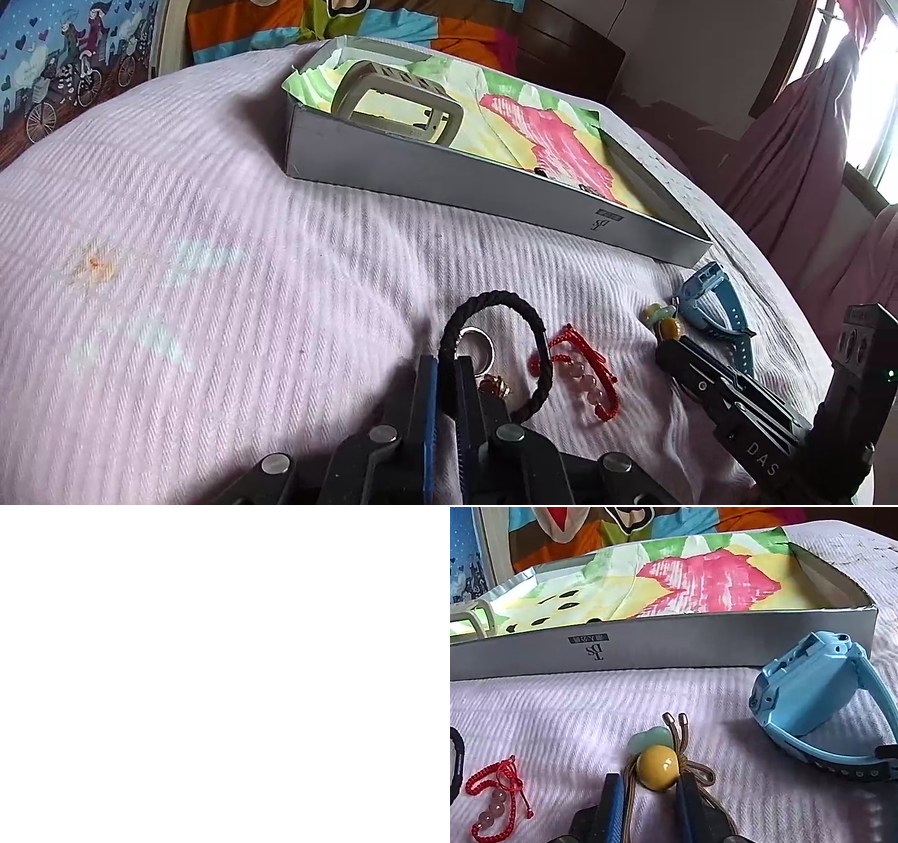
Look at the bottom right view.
**Question:** To pick up the yellow bead at 657,763, how wide is it across? In inches, please.
**Answer:** 0.6 inches

**Question:** How far is the blue watch at 815,690 from me, looking through this camera?
[A] 13.4 inches [B] 7.9 inches [C] 22.6 inches [D] 4.7 inches
**Answer:** D

**Question:** depth check: the yellow bead at 657,763 vs the grey box at 643,659, which is farther
[A] the yellow bead [B] the grey box
**Answer:** B

